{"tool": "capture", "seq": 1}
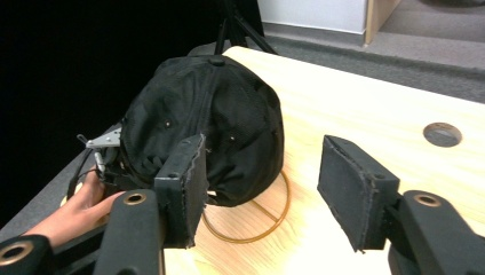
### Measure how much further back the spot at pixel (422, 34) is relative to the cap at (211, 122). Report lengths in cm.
My estimate is 118.4cm.

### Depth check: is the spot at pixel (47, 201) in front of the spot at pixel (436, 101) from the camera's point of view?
No

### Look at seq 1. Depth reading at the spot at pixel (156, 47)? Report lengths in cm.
I'd say 159.5cm.

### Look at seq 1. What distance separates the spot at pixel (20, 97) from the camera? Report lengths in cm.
Looks like 116.4cm.

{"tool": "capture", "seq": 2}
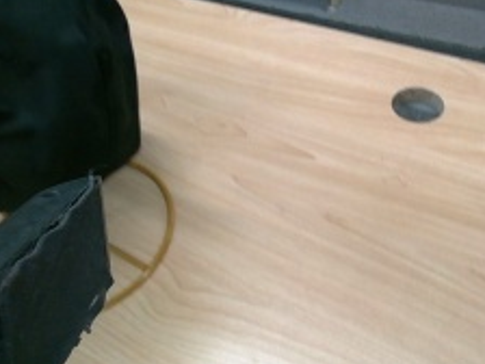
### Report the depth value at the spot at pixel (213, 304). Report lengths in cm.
Depth: 35.9cm.

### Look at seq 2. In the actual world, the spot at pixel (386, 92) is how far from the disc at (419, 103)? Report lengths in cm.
Roughly 3.5cm in a straight line.

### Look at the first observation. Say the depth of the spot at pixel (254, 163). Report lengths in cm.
Its depth is about 23.8cm.

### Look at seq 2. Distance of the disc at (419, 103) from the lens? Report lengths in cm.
It's 45.9cm away.

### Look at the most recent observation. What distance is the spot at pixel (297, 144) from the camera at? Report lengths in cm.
Approximately 44.5cm.

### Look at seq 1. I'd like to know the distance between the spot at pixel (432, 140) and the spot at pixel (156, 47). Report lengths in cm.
Around 158.1cm.

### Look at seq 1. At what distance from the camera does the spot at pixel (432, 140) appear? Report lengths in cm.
Roughly 39.5cm from the viewpoint.

